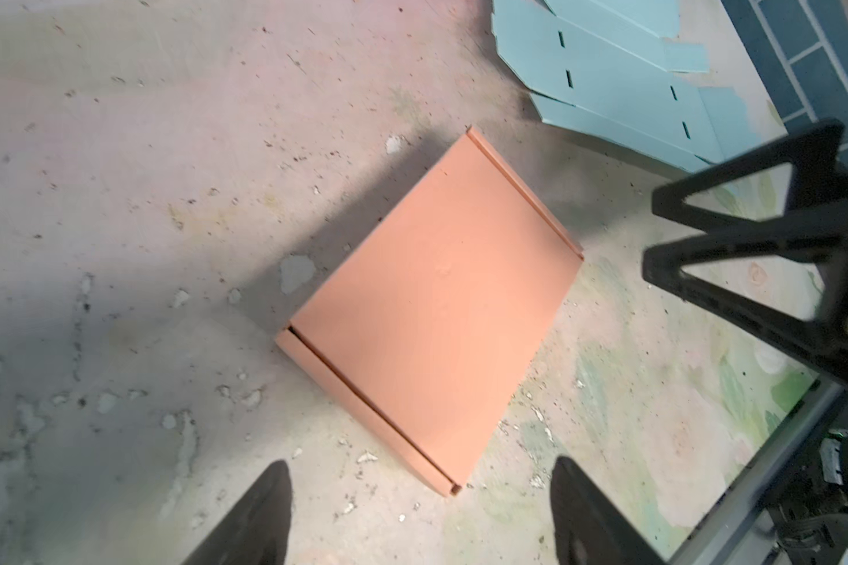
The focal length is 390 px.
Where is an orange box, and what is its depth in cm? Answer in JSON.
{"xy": [419, 332], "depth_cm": 18.4}
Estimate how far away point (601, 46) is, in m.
0.375
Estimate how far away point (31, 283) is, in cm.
16.7
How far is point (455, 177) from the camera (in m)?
0.216
